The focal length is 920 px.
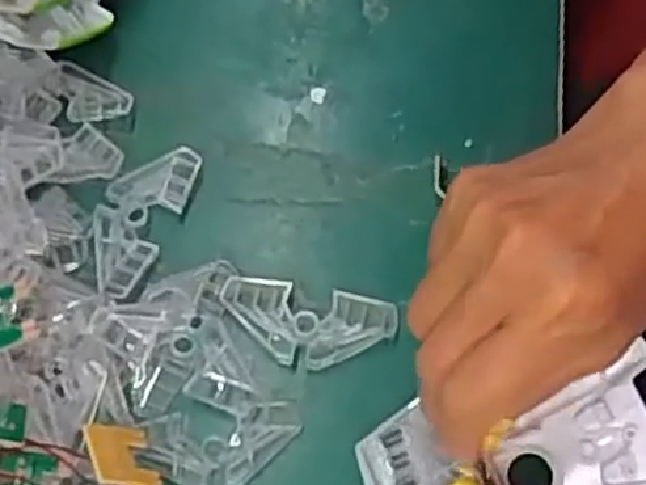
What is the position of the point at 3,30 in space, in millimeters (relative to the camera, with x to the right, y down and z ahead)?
(-137, -91, 389)

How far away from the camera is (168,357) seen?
1.156 feet

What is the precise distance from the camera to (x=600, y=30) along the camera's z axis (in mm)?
868

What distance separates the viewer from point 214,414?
346 mm

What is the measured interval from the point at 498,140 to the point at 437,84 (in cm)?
3.8

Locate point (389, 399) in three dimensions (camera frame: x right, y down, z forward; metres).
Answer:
(0.025, 0.059, 0.350)

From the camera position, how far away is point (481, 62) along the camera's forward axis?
405 millimetres

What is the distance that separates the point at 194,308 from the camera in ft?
1.176

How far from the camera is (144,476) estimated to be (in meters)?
0.317

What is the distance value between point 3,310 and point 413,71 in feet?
0.652

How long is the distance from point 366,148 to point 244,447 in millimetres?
134

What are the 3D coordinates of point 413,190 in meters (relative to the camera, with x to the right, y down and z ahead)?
(0.037, -0.022, 0.382)

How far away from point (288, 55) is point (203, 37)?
41mm

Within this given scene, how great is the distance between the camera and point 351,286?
14.45 inches

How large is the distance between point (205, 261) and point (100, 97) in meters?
0.085

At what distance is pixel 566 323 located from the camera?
26.2 centimetres

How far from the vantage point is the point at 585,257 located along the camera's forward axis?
0.876 ft

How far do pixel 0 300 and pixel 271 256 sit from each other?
4.22 inches
